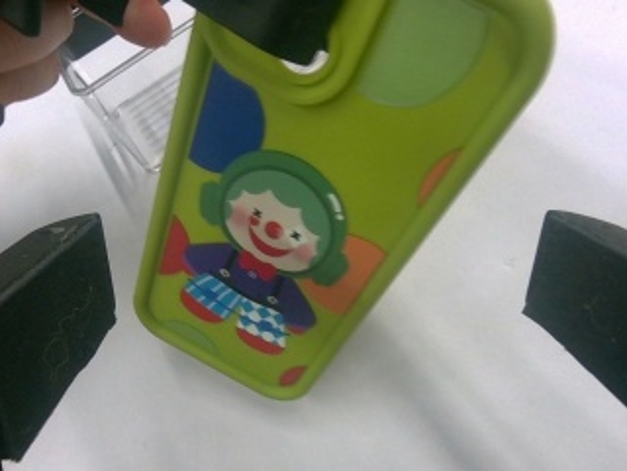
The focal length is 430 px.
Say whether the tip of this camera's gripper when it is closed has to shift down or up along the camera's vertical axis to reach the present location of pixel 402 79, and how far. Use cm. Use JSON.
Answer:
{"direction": "up", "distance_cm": 4.0}

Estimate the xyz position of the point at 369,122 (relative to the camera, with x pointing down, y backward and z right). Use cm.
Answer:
(-2.6, -10.0, 1.3)

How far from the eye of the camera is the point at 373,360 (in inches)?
7.28

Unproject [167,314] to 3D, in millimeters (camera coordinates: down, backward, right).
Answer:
(30, -158, -55)

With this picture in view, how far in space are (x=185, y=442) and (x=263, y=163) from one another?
0.14 metres

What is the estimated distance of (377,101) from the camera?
0.10 metres

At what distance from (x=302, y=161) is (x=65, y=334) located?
6.7 cm

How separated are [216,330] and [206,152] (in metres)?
0.07

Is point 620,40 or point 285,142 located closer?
point 285,142

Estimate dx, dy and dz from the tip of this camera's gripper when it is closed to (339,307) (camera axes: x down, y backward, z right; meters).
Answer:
(0.015, -0.016, 0.005)

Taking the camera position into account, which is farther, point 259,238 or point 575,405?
point 575,405

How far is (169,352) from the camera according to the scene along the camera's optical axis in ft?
0.69

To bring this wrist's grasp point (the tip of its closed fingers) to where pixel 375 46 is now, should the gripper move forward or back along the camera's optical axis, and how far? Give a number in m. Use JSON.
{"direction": "back", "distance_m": 0.021}

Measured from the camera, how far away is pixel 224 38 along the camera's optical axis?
10.0cm

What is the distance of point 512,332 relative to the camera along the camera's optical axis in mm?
178

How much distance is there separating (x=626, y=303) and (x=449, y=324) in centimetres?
11.9

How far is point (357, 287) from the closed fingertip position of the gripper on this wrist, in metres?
0.02

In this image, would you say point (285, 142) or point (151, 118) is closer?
point (285, 142)

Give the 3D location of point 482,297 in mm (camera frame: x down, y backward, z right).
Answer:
(27, -188, 73)

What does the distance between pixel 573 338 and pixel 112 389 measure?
0.20m

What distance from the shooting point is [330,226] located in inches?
4.61

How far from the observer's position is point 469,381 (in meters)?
0.17

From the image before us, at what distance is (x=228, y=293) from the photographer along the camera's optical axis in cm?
14.2

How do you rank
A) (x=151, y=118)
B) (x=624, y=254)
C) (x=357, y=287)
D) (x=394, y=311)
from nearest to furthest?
(x=624, y=254) < (x=357, y=287) < (x=394, y=311) < (x=151, y=118)

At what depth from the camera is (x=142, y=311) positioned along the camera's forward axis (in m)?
0.16

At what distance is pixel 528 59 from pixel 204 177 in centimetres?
8.4

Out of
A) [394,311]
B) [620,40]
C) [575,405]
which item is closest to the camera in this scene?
[575,405]
